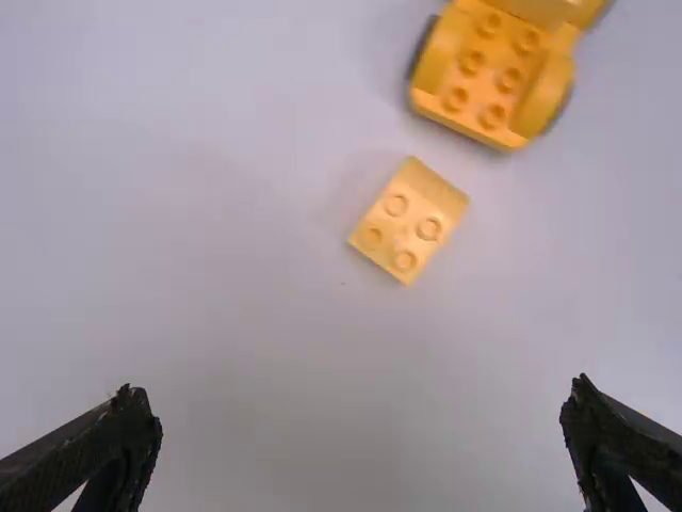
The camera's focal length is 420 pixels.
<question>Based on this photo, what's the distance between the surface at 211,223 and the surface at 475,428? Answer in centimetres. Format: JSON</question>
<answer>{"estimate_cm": 15.1}</answer>
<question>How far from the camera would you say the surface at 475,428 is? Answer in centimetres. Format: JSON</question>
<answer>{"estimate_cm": 18.8}</answer>
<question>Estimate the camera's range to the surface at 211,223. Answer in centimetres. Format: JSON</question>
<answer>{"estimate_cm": 18.7}</answer>
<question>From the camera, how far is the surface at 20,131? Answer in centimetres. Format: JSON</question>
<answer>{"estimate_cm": 18.8}</answer>
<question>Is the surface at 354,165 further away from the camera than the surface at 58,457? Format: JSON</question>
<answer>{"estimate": true}</answer>
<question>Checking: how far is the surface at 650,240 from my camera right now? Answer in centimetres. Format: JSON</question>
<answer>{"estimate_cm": 18.5}</answer>
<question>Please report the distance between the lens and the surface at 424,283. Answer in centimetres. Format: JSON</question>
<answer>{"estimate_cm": 18.7}</answer>
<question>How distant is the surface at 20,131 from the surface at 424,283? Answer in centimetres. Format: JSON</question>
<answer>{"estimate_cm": 19.6}</answer>
